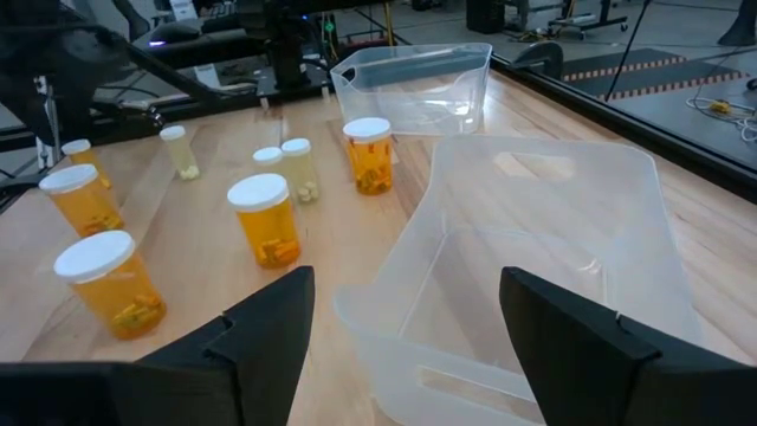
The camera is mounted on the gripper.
Dragging both straight at the camera, does the pill bottle at (98, 265) reach it after the cap at (66, 179)?
A. yes
B. no
Answer: B
Would tapping the cap at (66, 179) from the right move it closer to the middle of the image?
A. no
B. yes
Answer: A
Which way does the cap at (66, 179) travel if it's shoved inward, toward the photo's middle, right or left?
A. left
B. right
Answer: B
Moving straight at a fixed speed, which of the pill bottle at (98, 265) or the cap at (66, 179) would take the camera more seconds to touch?
A. the cap
B. the pill bottle
Answer: A
In a coordinate system for this image where y increases upward, would the pill bottle at (98, 265) get a higher y value than the cap at (66, 179)?
A. no
B. yes
Answer: A
The pill bottle at (98, 265) lands on which side, left or right, if the image is flipped side-to-side?
A. left
B. right
Answer: B
